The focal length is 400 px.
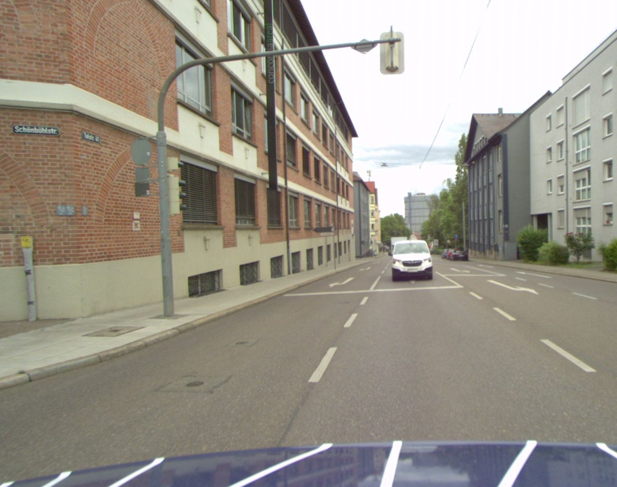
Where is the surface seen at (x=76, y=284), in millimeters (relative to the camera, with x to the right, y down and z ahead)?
(-4352, 812, 9086)

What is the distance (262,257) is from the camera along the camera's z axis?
19.4m

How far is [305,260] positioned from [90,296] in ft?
60.6

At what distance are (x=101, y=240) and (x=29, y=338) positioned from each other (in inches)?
93.9

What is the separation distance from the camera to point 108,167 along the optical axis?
10007 mm

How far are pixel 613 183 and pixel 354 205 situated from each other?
3838 centimetres

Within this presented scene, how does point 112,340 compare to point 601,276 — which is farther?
point 601,276

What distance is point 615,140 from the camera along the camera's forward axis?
20.1 m

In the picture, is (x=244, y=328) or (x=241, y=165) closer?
(x=244, y=328)

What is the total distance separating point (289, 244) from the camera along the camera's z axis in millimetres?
23508

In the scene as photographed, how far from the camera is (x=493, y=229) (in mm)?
41907

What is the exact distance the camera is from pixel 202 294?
46.9 ft

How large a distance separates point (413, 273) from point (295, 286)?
510 cm

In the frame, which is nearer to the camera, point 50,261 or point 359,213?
point 50,261

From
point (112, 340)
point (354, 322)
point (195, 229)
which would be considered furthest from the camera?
point (195, 229)

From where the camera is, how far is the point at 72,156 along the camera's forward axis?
9087 mm

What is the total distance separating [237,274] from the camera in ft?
54.2

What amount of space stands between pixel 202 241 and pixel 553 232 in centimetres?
2868

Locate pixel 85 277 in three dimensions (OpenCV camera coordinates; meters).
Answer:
(-4.29, 0.69, 9.29)

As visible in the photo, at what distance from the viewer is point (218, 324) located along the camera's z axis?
9.56 metres

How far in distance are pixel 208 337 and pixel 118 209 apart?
3.99 meters

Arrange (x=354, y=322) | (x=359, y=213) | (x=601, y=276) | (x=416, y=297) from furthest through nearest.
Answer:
(x=359, y=213) → (x=601, y=276) → (x=416, y=297) → (x=354, y=322)

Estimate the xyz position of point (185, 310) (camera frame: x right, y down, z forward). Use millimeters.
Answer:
(-2924, 1723, 11153)
